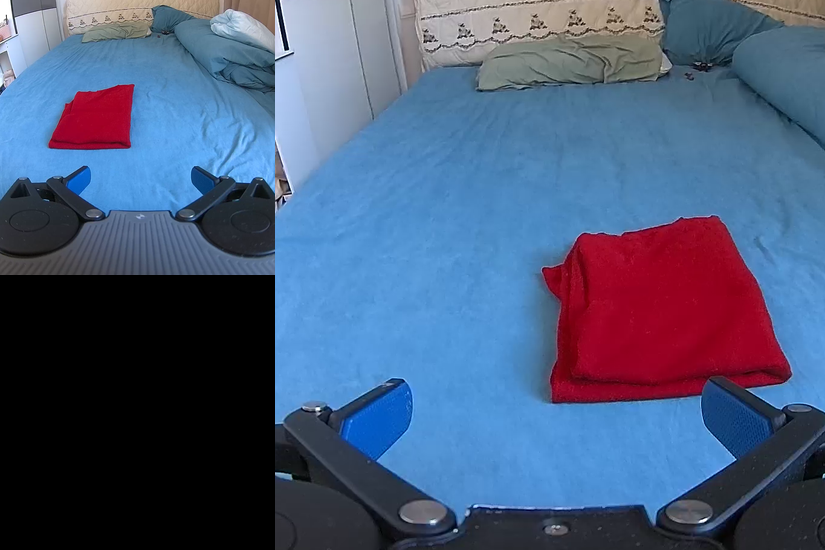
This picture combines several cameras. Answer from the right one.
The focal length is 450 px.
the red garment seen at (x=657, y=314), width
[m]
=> roughly 0.230 metres
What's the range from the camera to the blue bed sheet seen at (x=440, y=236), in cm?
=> roughly 66.0 centimetres
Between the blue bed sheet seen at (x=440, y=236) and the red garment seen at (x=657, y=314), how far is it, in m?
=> roughly 0.353 metres
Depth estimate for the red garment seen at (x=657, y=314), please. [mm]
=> roughly 484 millimetres
